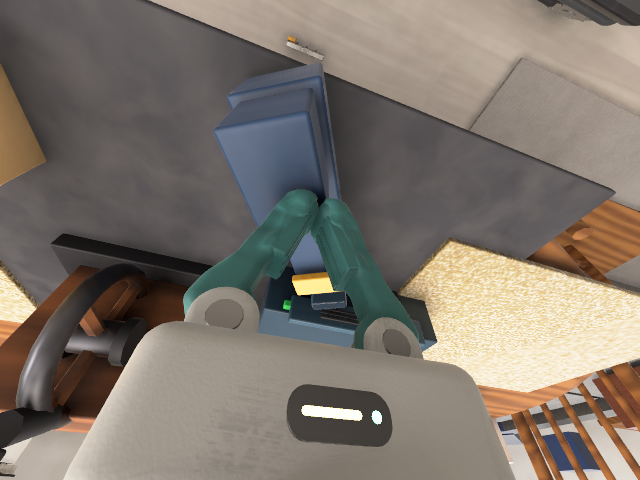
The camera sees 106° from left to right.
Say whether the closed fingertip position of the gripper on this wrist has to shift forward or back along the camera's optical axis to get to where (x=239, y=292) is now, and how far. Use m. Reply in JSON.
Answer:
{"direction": "back", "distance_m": 0.054}

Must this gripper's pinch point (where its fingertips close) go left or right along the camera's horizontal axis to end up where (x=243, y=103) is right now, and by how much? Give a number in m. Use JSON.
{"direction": "left", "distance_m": 0.035}

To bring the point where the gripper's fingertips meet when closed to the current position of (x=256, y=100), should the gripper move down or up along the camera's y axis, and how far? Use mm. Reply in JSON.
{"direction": "up", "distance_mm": 55}

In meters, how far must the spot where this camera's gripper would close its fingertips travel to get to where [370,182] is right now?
0.10

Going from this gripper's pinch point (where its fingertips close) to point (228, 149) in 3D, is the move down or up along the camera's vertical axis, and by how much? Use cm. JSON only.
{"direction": "up", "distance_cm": 2.3}

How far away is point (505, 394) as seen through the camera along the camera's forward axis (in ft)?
2.05

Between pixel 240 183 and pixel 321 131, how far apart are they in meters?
0.06

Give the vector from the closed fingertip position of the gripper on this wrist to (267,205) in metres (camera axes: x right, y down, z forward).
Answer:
(-0.023, -0.003, -0.002)

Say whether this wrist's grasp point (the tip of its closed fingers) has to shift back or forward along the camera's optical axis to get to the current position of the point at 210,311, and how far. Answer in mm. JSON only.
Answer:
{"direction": "back", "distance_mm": 61}

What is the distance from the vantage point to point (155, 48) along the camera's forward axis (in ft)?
0.48

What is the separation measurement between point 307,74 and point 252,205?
0.240ft

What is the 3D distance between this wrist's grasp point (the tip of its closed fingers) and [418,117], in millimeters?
112

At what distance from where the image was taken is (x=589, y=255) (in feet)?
4.33

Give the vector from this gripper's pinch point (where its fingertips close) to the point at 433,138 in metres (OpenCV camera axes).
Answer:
(0.087, -0.060, 0.057)

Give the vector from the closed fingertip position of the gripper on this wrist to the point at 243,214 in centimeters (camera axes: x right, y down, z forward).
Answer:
(-7.1, -1.0, 11.1)

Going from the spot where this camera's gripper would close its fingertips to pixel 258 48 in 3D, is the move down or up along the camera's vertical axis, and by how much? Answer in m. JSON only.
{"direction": "up", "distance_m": 0.101}

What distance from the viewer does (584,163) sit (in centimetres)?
98.7

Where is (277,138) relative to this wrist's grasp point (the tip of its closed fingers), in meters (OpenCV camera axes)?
(-0.015, -0.026, -0.024)

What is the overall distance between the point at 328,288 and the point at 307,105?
0.15 m

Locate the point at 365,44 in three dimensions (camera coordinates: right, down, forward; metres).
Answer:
(0.143, -0.613, 0.761)
